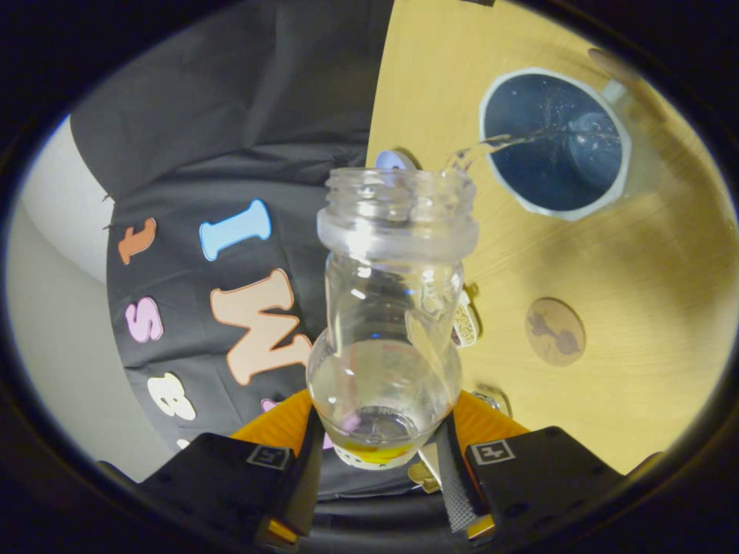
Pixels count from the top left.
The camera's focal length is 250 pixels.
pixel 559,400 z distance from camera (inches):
8.3
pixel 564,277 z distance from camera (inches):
7.3
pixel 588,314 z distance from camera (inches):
6.4
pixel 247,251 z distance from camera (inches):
31.8
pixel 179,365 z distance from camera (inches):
28.6
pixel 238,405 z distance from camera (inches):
27.8
